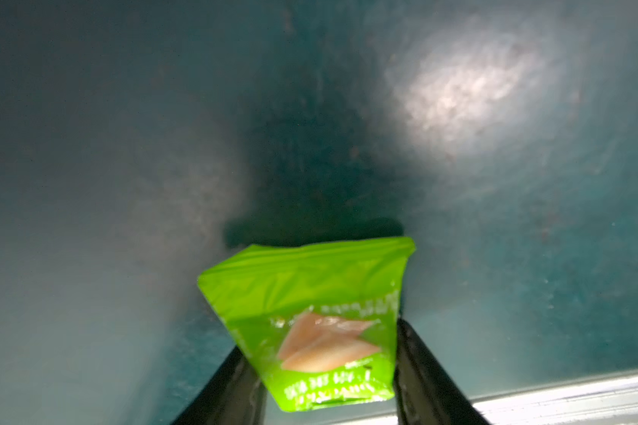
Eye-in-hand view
Question: left/right + up/down from the gripper axis to the packet
A. left: 0.1 in, then up: 1.2 in B. left: 0.1 in, then down: 1.2 in
Answer: A

